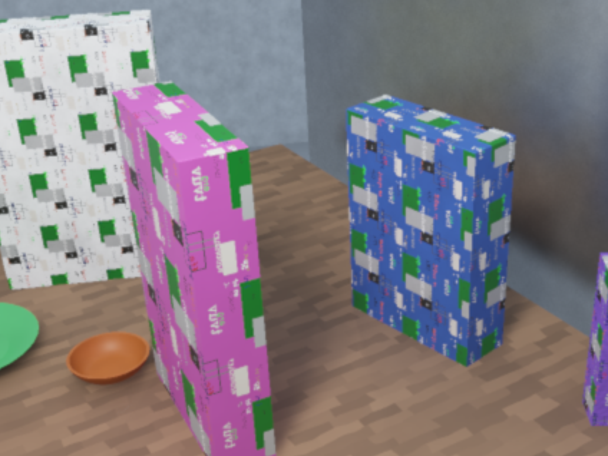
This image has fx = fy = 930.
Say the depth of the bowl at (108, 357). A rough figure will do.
96 cm.
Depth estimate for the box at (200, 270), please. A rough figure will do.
70 cm.
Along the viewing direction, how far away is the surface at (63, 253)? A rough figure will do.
109 cm.
